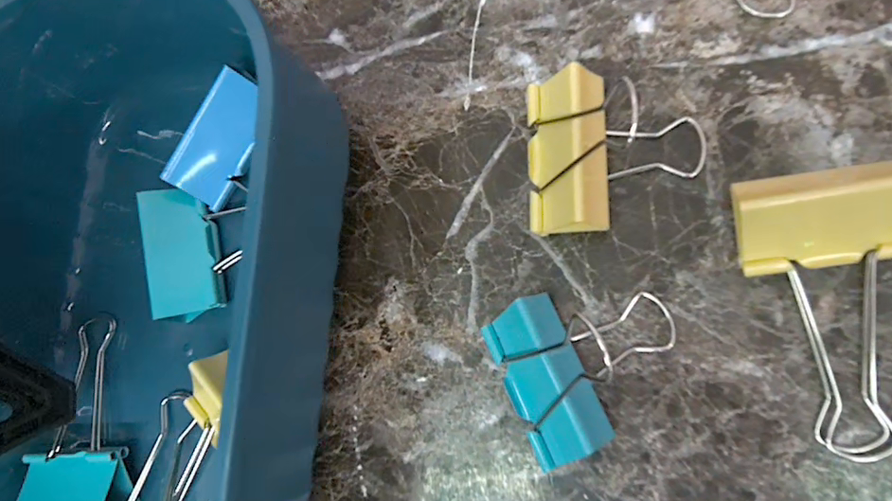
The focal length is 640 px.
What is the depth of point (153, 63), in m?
0.273
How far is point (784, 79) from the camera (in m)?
0.210
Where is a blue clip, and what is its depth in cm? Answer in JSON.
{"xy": [208, 164], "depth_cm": 25.9}
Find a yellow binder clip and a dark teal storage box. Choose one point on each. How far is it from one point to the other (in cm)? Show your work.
Yellow binder clip: pixel (847, 215), depth ≈ 18.4 cm
Dark teal storage box: pixel (82, 69), depth ≈ 27.3 cm
Difference in the image plane ≈ 28.1 cm
Depth difference = 27.3 - 18.4 = 8.9 cm
Total distance = √(difference in the image plane² + depth difference²) = √(28.1² + 8.9²) = 29.5 cm
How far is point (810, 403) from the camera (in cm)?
19.7
